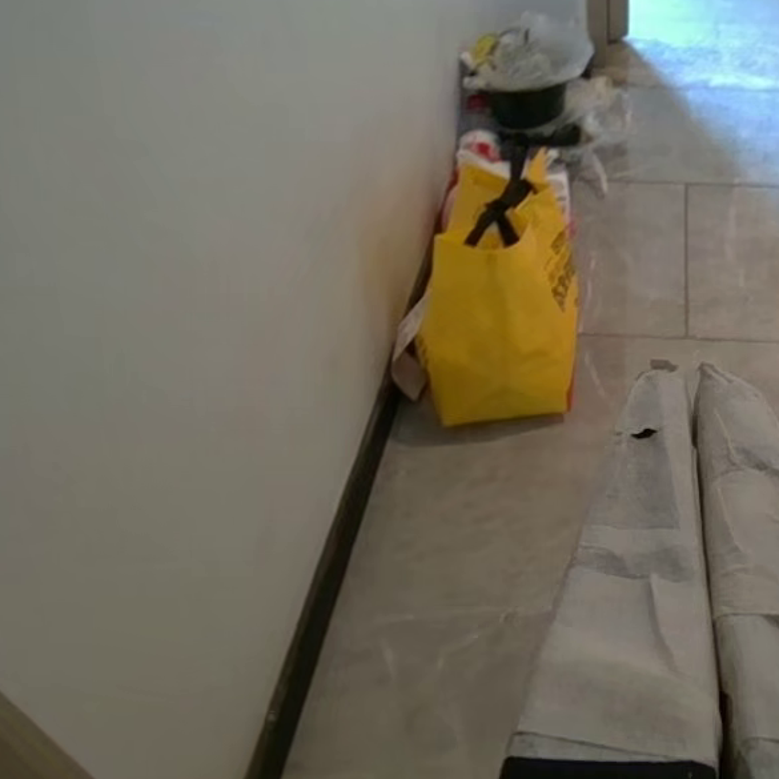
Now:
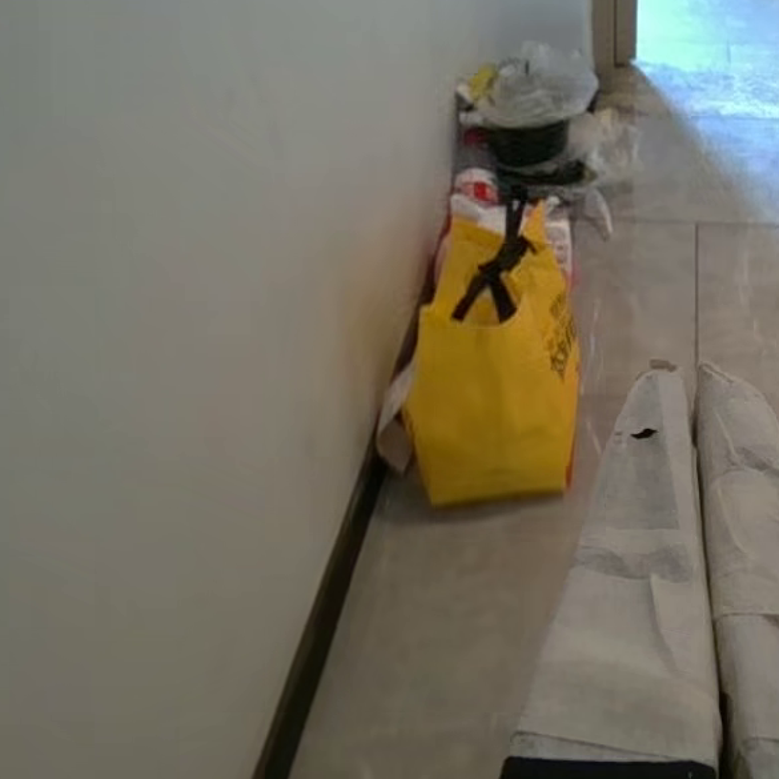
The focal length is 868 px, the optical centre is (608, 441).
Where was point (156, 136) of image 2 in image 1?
[211, 59]
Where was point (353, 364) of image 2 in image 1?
[370, 296]
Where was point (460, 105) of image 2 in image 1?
[463, 71]
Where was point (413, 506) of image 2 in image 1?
[426, 429]
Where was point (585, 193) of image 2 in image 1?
[581, 155]
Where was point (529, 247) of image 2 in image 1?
[531, 188]
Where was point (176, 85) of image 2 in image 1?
[227, 17]
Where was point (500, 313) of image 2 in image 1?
[506, 241]
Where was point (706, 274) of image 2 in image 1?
[695, 229]
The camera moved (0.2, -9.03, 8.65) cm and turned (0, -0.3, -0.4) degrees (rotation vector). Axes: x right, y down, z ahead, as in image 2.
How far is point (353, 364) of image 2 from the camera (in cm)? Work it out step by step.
In image 1: (370, 296)
Lens distortion: small
Corrected for the turn = (370, 296) rotated by (0, 0.3, 0.4) degrees = (376, 295)
Parallax in y = 295 - 364 = -69 px
Pixels from centre = 295 - 441 = -146 px
Depth = (focal length · move down - pixels from centre · move ahead) / parallax = (868 · (-9.03) - (-146) · 8.65) / (-69) = (-7838.04 - (-1262.9)) / (-69) = -6575.14 / (-69) = 95.3 cm
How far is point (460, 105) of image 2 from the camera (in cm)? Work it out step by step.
In image 1: (463, 71)
Lens distortion: small
Corrected for the turn = (463, 71) rotated by (0, 0.3, 0.4) degrees = (470, 70)
Parallax in y = 70 - 105 = -35 px
Pixels from centre = 70 - 441 = -371 px
Depth = (focal length · move down - pixels from centre · move ahead) / parallax = (868 · (-9.03) - (-371) · 8.65) / (-35) = (-7838.04 - (-3209.15)) / (-35) = -4628.89 / (-35) = 132.3 cm
